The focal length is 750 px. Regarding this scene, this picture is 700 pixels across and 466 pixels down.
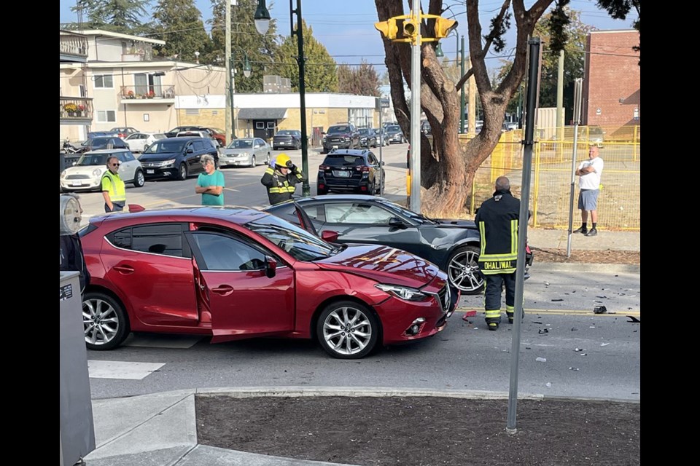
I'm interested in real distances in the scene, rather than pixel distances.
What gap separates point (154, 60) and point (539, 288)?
61528 millimetres

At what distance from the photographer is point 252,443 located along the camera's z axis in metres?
5.48

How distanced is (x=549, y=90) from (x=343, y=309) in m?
71.5

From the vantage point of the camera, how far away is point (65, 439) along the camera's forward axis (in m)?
4.06

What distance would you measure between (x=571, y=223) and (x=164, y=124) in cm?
5989

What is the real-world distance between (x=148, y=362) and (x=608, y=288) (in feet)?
23.5

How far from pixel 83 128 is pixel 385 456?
50.5 meters

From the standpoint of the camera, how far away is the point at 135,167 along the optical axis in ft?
95.9

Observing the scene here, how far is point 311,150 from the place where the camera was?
5775cm

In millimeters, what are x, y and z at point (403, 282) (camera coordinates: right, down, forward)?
(556, 510, 7793)

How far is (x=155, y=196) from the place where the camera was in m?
25.8

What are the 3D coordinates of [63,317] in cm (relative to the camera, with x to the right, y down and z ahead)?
(-157, 47, 412)

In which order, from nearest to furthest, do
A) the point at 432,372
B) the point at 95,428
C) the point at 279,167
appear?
the point at 95,428 < the point at 432,372 < the point at 279,167

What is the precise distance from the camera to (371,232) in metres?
11.2

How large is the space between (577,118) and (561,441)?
894 centimetres

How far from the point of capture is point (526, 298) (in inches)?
433

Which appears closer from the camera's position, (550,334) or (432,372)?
(432,372)

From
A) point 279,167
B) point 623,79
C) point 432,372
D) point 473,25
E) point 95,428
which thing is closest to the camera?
point 95,428

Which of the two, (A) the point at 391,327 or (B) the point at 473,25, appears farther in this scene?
(B) the point at 473,25

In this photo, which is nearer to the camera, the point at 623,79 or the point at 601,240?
the point at 601,240

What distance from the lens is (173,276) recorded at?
25.8ft

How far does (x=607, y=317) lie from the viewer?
31.7 ft

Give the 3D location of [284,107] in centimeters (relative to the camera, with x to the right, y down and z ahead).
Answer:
(-599, -1154, 6894)
